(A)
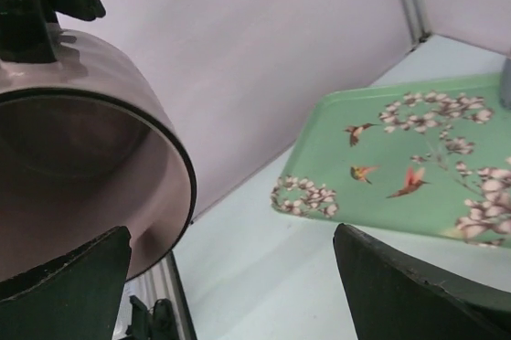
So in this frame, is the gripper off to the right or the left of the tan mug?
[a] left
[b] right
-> b
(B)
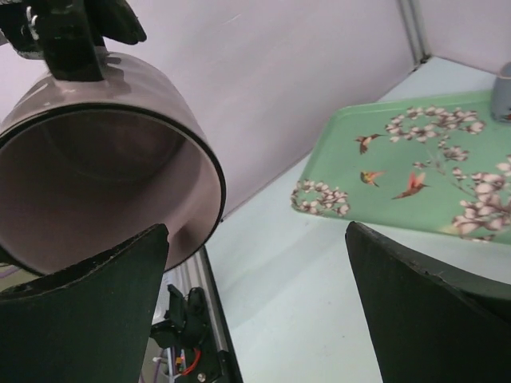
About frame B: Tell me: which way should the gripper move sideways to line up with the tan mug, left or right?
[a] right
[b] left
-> b
